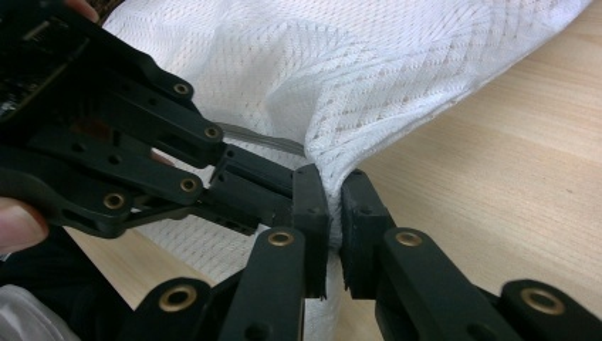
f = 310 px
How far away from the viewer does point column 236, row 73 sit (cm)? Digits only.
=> 20
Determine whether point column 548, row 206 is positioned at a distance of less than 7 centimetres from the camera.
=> no
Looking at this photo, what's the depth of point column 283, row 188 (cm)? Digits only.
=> 10
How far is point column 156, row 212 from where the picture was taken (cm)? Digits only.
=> 11
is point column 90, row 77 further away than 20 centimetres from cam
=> no
